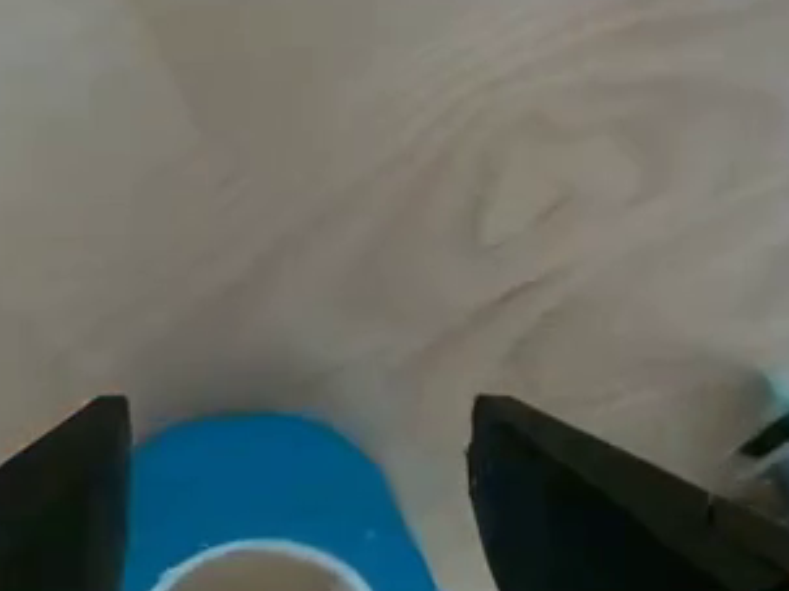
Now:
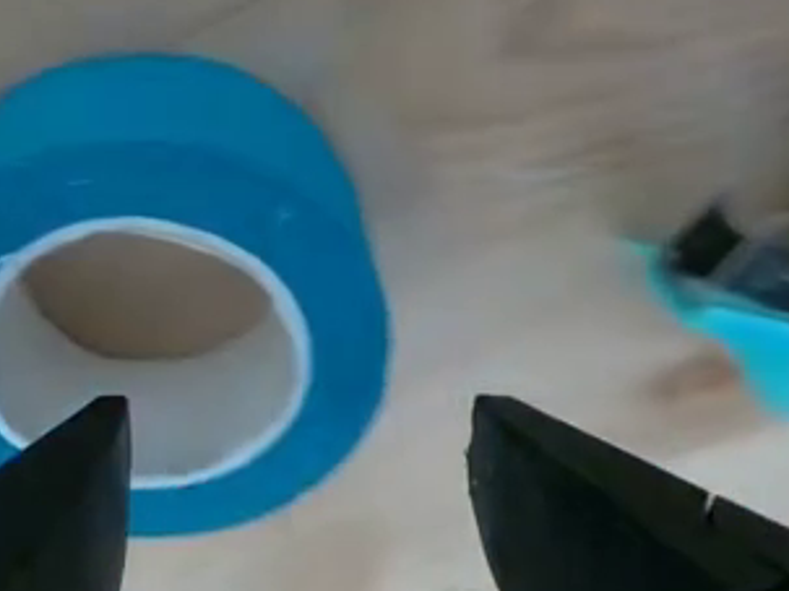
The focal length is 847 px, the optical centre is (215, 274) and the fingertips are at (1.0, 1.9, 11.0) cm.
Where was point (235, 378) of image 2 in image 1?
out of view
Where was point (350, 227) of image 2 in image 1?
[397, 526]
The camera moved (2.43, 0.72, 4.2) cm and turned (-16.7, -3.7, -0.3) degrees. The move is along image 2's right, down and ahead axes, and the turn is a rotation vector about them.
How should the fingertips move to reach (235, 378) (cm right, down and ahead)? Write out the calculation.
Match in image 1: out of view, so can't triangulate
Estimated depth ≈ 11.9 cm
Right of the camera = (x - centre x) · depth / focal length = (235 - 215) · 11.9 / 847 = 0.3 cm
Down from the camera = (y - centre y) · depth / focal length = (378 - 274) · 11.9 / 847 = 1.5 cm
Offset = (right, down, depth) - fingertips = (0.3, 1.5, 11.9) - (1.0, 1.9, 11.0) = (-0.7, -0.4, 0.9) cm
If I closed now, would that point be between the fingertips? maybe
